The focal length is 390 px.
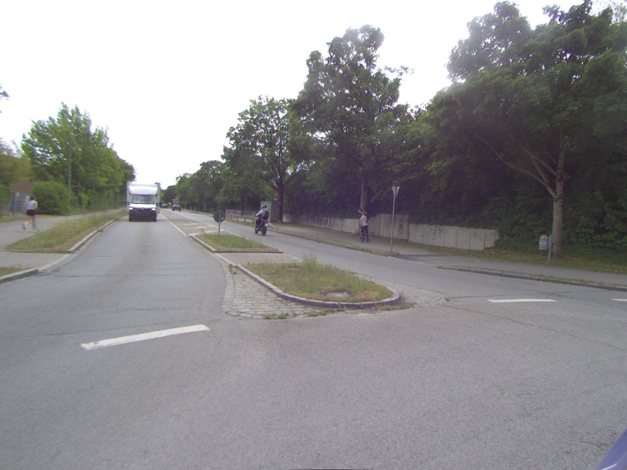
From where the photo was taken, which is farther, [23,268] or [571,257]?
[571,257]

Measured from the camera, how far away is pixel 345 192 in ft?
100

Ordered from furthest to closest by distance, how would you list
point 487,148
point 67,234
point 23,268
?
point 487,148
point 67,234
point 23,268

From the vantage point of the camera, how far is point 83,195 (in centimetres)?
4700

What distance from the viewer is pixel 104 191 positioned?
64.7m

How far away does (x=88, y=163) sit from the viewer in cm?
4257

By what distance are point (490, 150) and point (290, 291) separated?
14.3 meters

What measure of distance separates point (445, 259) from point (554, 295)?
6382 mm

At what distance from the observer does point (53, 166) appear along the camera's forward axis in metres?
44.5

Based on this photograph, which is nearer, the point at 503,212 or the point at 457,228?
the point at 503,212

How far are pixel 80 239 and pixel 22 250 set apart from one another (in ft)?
10.5

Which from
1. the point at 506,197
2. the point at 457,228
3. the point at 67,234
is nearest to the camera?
the point at 67,234

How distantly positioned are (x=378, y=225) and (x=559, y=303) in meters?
23.0

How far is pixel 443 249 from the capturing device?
18.4 meters

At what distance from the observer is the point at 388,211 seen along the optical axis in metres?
28.7

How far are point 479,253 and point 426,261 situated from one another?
13.2ft

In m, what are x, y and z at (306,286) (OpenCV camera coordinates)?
(-0.13, 0.96, 7.63)

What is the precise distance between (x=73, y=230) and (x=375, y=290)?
13.9 m

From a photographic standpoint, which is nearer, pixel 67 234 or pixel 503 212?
pixel 67 234

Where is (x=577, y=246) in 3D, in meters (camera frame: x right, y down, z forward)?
(10.52, 0.43, 15.04)

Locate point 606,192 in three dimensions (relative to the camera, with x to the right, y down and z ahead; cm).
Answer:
(1225, -170, 1569)

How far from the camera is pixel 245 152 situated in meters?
43.9

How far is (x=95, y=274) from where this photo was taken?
27.5 feet
